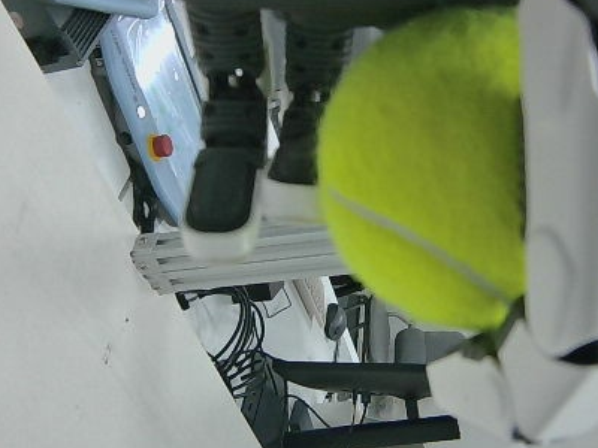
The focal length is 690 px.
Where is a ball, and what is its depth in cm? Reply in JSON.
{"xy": [422, 126], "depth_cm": 10.4}
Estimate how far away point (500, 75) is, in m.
0.102
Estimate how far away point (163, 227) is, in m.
0.947
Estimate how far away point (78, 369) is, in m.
0.609
